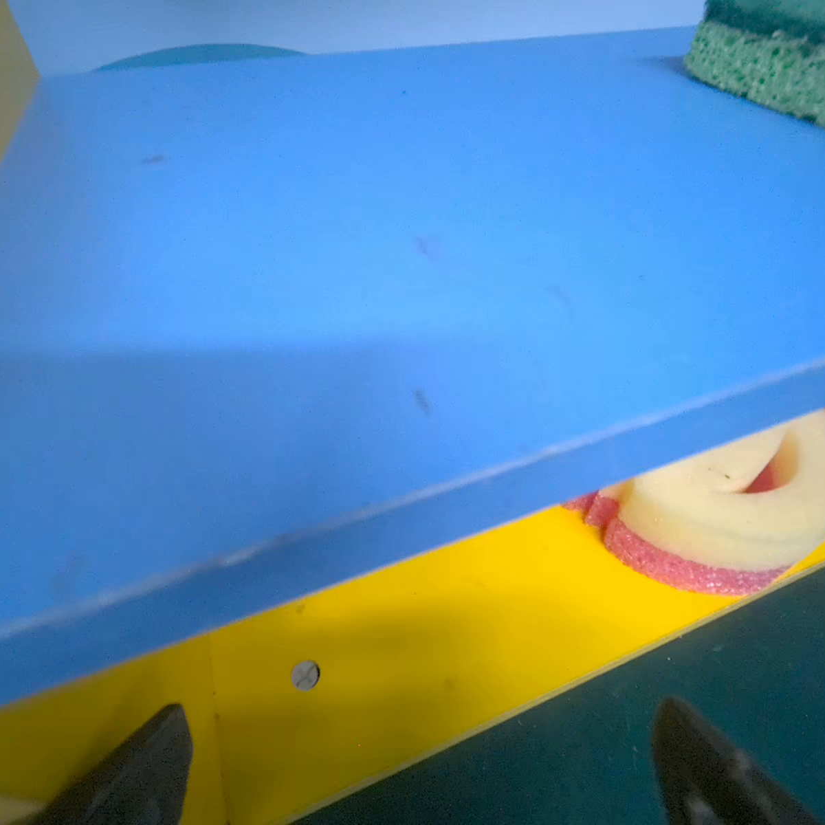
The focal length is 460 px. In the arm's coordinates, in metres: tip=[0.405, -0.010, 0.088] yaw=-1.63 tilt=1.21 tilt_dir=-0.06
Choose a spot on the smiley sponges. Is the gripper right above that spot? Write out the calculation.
Smiley sponges: at (732, 514)
Spot straight below the gripper: (412, 795)
Gap right in the image ≈ 0.111 m
Gap up in the image ≈ 0.068 m
Image right, in the arm's axes = (cos(yaw), sin(yaw)) = (cos(-1.63), sin(-1.63)) = (-0.059, -0.998)
Image up, in the arm's axes = (-sin(yaw), cos(yaw)) = (0.998, -0.059)
Move = gap right * image right + gap up * image up = 0.111 * (-0.059, -0.998) + 0.068 * (0.998, -0.059) = (0.061, -0.115) m
Target = tip + move = (0.405, -0.010) + (0.061, -0.115) = (0.466, -0.125) m
Distance to move = sqrt(0.061^2 + (-0.115)^2) = 0.130 m
Lined up (within 0.02 m)? 0.130 >= 0.02, so no
